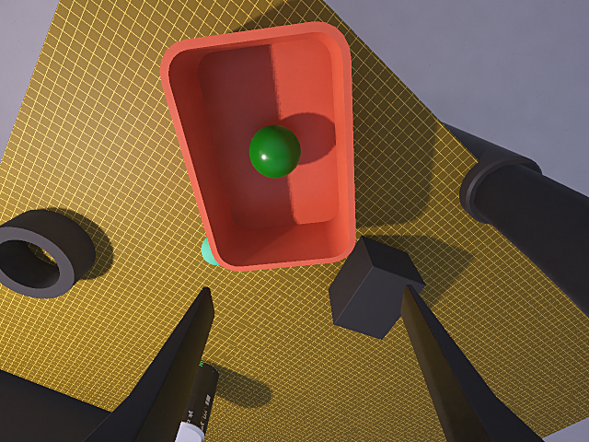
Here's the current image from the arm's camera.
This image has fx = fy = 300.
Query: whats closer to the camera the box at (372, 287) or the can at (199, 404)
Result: Going with the box.
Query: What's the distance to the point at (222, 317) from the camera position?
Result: Close to 49.1 cm.
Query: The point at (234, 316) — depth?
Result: Estimated at 49.0 cm.
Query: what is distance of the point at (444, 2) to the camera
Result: About 102.5 cm from the camera.
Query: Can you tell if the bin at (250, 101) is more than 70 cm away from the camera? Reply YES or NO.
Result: NO
